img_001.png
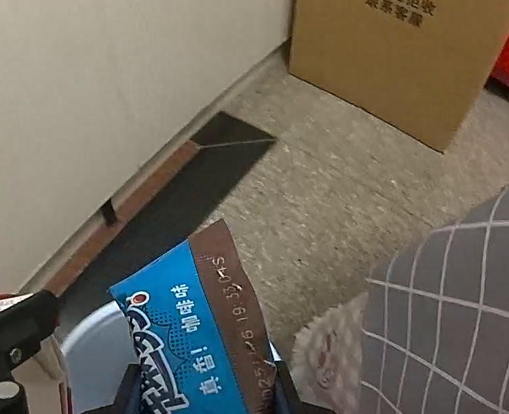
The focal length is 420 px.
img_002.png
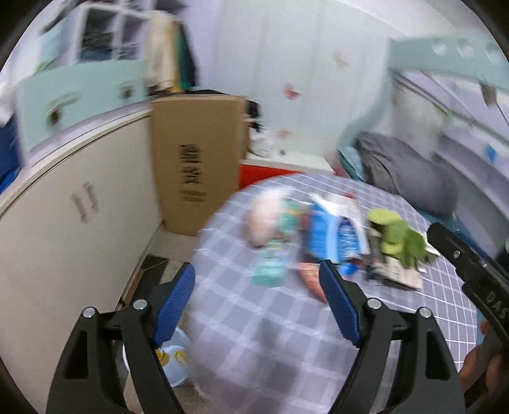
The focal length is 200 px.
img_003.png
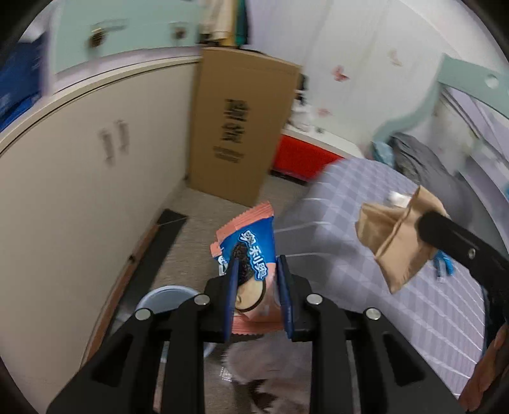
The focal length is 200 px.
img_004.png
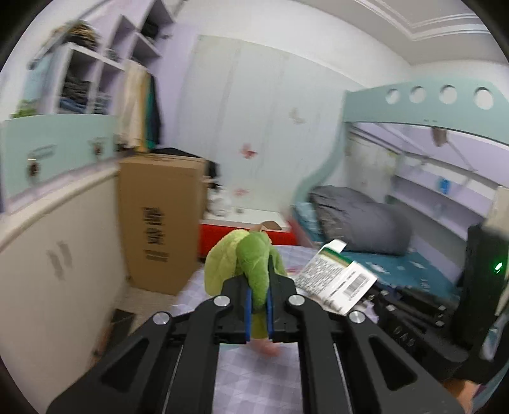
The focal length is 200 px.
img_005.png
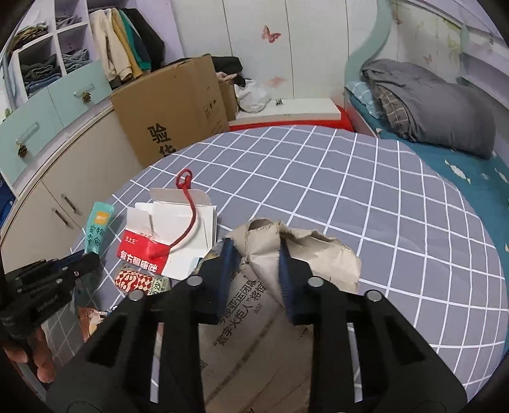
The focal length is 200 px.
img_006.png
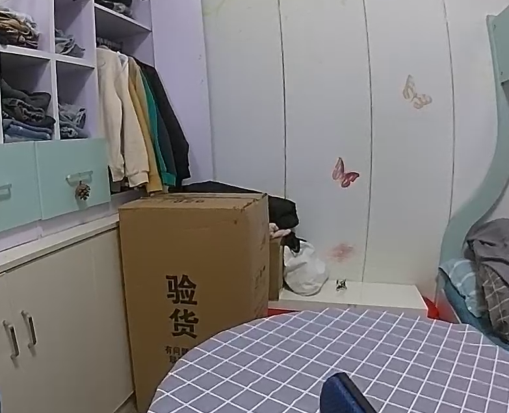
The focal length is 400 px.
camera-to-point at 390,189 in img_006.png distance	69.5 inches
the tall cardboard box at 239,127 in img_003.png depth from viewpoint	33.6 inches
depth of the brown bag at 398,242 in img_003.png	3.2 inches
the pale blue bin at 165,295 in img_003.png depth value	21.2 inches
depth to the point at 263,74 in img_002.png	47.3 inches
